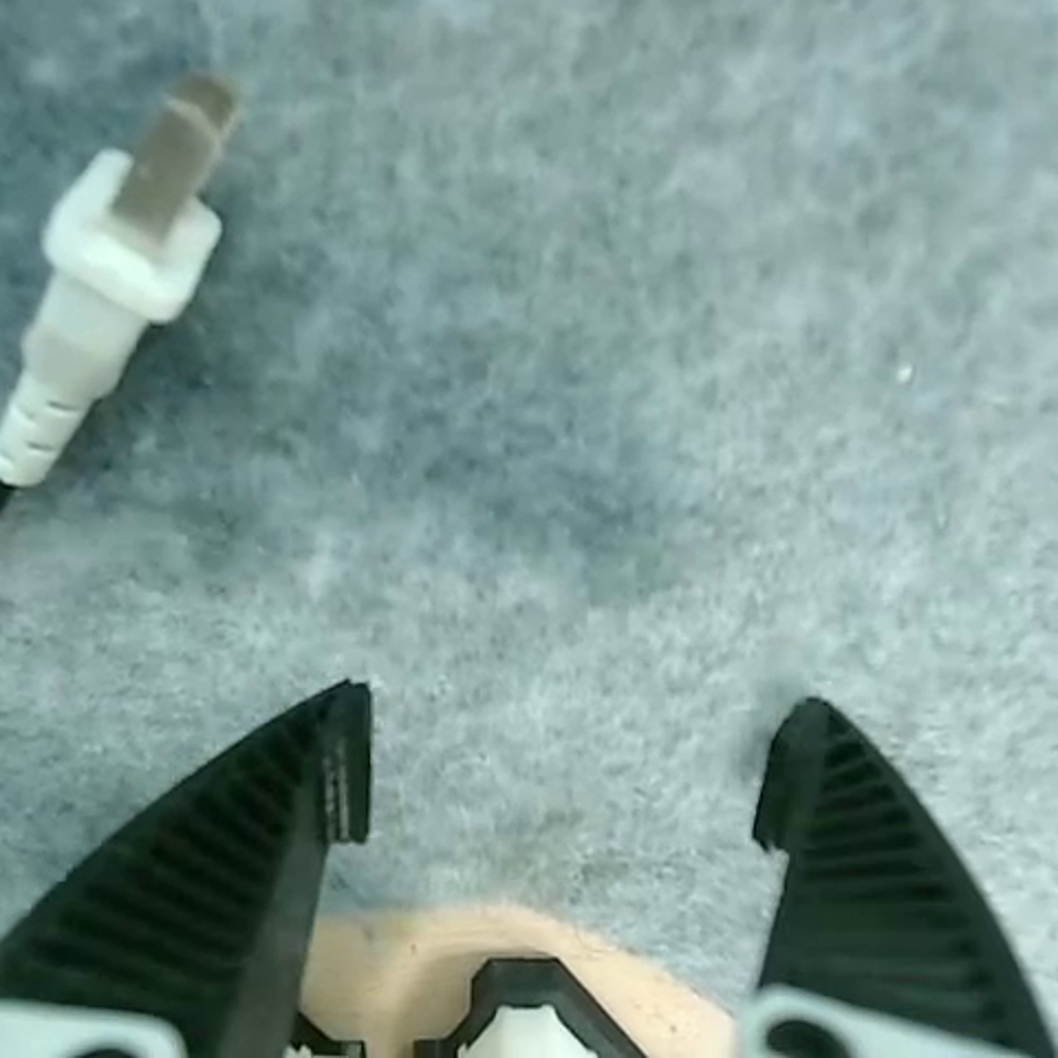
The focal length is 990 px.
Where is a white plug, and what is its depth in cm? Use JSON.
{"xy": [133, 236], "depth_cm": 9.6}
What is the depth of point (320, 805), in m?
0.11
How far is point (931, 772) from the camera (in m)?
0.15
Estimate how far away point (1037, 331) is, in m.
0.12
